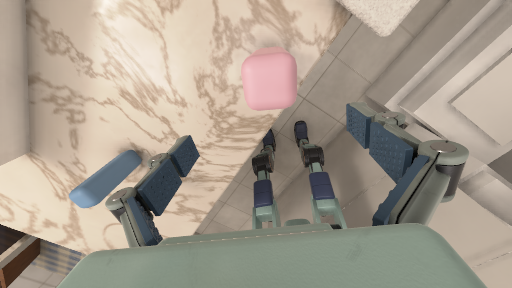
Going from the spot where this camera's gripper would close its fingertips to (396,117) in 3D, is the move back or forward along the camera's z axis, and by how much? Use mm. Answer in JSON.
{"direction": "back", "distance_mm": 57}

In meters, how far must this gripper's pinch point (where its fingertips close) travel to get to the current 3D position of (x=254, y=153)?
1.334

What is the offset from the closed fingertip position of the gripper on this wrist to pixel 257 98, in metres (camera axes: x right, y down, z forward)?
(-0.007, -0.043, 0.050)

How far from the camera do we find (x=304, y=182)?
142.3 centimetres

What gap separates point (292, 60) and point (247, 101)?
68mm

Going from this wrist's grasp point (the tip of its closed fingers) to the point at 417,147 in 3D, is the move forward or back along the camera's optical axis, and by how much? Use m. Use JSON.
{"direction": "back", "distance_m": 0.078}

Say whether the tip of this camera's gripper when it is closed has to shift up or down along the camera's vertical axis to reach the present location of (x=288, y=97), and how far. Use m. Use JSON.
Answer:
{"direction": "up", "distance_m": 0.044}

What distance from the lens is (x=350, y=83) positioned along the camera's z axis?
3.912 ft

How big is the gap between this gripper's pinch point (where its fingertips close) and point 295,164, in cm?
140.2

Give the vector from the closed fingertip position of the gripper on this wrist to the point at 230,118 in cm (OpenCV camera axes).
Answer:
(-7.0, -5.1, 28.1)

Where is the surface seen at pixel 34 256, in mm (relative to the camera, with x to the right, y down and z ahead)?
(-1225, 622, 1035)

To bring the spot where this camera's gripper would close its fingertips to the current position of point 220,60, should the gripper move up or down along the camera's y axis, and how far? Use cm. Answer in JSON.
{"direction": "up", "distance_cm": 16.3}

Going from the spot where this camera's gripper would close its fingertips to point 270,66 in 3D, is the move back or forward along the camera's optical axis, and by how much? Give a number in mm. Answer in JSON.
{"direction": "forward", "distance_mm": 33}

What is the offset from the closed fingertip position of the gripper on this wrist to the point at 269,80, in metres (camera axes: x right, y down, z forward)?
(0.006, -0.060, 0.039)

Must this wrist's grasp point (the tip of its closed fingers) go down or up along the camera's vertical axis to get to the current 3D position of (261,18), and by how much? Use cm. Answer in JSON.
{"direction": "up", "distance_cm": 22.3}

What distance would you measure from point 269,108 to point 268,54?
0.060 metres

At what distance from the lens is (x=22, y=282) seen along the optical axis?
3.821ft

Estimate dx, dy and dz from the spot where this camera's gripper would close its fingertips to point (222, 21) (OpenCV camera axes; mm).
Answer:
(-72, -222, 185)

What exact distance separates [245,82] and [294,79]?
0.184 ft

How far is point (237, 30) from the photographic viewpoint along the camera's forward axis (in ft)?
1.182
